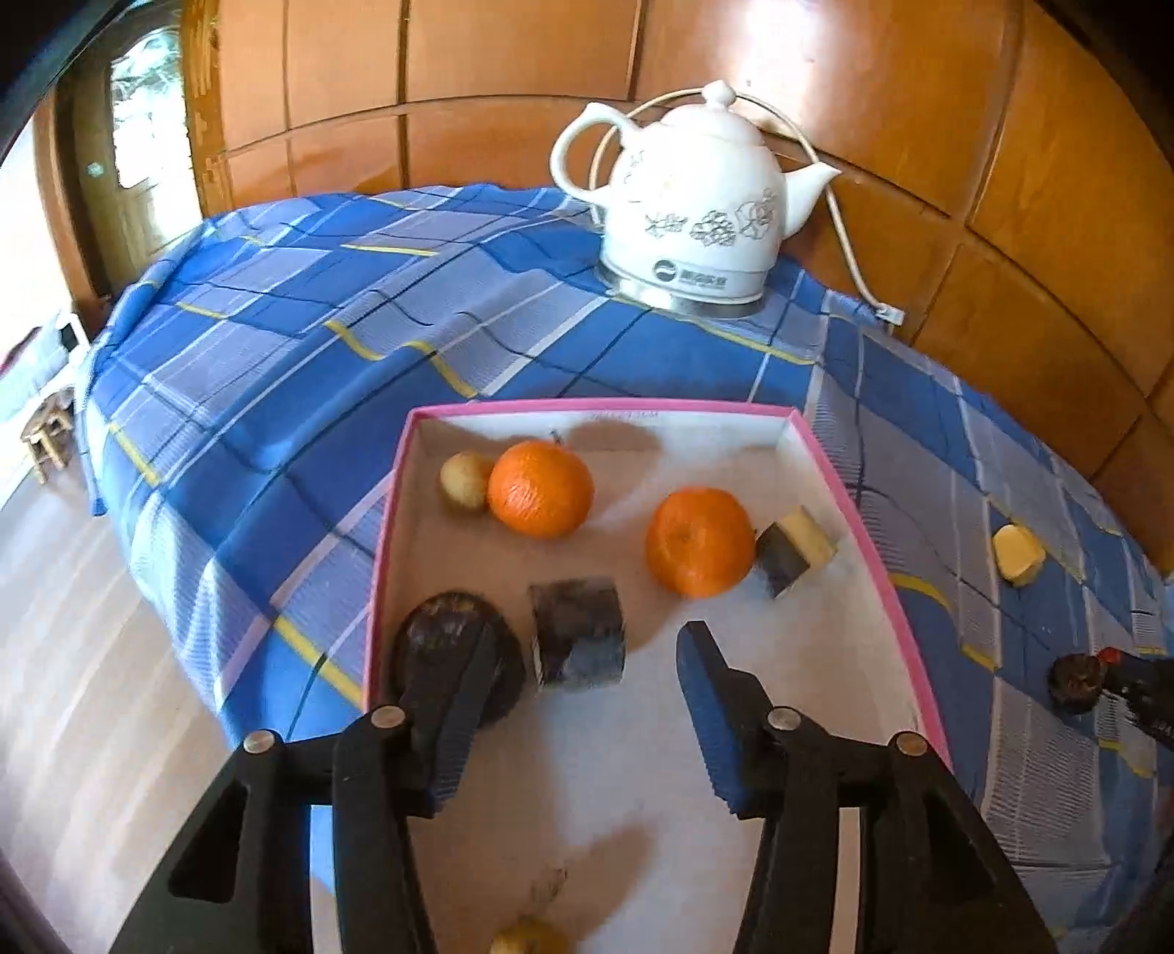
### Which way must the pink-rimmed tray at <800, 636> move to reach the dark cylinder, left or right?
left

### In terms of distance from the camera, is the pink-rimmed tray at <800, 636> closer or farther than the white kettle?
closer

### From this view, does the dark cylinder appear wider than 0.015 m? Write 1 for yes and 0 for no.
1

### Hey, how would you shift the white kettle at <698, 213> so it ends up where the dark cylinder at <577, 635> is? Use the camera's left/right, up/down and forward/back. Answer in m.
left by 0.083 m, down by 0.245 m, back by 0.136 m

### in the picture, is the white kettle down or up relative to the pink-rimmed tray at <800, 636>?
up

